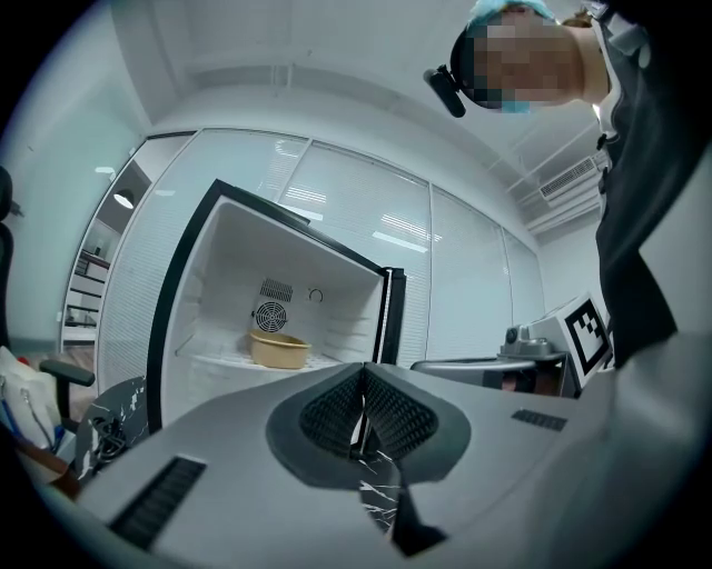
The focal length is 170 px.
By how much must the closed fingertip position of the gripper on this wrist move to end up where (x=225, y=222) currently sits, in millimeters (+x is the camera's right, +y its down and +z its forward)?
(-232, -156, 117)

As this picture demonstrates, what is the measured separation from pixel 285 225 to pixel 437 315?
3.517 feet

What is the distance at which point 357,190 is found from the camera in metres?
1.098

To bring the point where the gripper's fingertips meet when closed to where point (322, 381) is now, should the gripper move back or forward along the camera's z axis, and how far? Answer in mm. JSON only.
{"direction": "back", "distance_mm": 31}

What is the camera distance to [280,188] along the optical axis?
3.075 ft

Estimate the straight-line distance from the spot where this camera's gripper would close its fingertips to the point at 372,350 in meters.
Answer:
0.288

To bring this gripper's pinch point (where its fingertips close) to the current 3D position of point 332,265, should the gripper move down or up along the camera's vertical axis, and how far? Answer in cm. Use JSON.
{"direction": "up", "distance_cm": 9.6}

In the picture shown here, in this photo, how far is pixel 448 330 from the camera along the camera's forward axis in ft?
3.471

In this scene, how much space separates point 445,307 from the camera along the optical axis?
109.1 cm

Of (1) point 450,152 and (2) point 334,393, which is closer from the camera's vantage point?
(2) point 334,393

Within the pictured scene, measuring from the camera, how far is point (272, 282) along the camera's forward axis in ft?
1.414

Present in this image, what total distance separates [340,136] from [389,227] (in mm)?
951

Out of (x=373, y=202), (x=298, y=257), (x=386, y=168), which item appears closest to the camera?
(x=298, y=257)

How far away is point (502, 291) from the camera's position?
135.1 centimetres

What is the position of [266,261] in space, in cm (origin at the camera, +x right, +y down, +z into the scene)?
(-24.5, -5.8, 40.6)

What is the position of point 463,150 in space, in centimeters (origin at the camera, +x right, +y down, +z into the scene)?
(138.9, -179.3, 168.0)

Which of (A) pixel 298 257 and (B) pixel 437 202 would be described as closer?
(A) pixel 298 257

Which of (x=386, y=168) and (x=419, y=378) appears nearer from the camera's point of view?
(x=419, y=378)

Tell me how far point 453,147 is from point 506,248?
144.4cm

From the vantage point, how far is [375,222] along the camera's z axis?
1077 mm

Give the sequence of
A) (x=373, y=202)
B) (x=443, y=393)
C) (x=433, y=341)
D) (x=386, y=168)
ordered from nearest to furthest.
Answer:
1. (x=443, y=393)
2. (x=433, y=341)
3. (x=373, y=202)
4. (x=386, y=168)

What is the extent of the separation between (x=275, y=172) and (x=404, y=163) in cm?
106.8

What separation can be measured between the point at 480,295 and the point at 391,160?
1374mm

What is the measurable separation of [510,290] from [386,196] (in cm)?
156.4

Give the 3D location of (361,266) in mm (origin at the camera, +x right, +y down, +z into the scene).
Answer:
(3, -40, 378)

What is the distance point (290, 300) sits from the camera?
0.466 meters

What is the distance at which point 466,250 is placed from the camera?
129.1 centimetres
